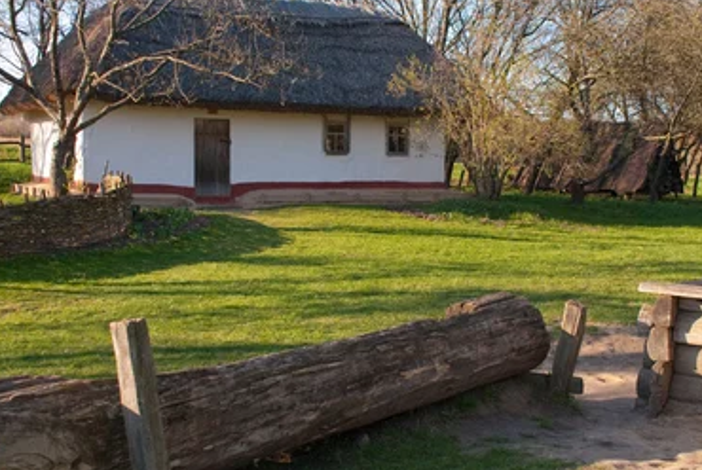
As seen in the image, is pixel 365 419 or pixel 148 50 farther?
pixel 148 50

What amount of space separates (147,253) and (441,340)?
9.52 meters

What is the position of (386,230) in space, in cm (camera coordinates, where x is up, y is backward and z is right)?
(10, -1990, 72)

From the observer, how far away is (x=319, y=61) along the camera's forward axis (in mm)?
26506

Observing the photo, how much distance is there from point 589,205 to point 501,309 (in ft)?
70.0

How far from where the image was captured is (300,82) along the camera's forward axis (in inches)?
996

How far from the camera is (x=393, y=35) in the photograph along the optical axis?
28710mm

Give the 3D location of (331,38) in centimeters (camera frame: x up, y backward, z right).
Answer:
(546, -2748, -54)

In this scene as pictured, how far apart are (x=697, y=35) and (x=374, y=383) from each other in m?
25.1

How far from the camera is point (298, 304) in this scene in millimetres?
11462

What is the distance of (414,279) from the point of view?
1328cm

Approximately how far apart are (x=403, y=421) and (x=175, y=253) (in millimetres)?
9567

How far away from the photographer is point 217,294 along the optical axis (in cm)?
1212

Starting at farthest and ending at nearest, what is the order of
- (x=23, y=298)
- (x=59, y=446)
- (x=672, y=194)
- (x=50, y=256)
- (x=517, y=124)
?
1. (x=672, y=194)
2. (x=517, y=124)
3. (x=50, y=256)
4. (x=23, y=298)
5. (x=59, y=446)

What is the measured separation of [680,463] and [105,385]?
11.5 ft

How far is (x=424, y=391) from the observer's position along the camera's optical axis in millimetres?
6552

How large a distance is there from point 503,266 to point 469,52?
12.7 m

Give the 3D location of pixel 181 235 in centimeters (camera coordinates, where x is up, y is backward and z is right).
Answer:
(-2, -1720, -293)

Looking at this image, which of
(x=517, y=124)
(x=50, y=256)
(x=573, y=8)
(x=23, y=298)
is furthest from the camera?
(x=573, y=8)

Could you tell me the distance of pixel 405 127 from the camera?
27.4 meters

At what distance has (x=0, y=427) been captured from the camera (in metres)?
4.27

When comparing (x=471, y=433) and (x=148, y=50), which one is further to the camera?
(x=148, y=50)

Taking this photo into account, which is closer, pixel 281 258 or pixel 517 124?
pixel 281 258
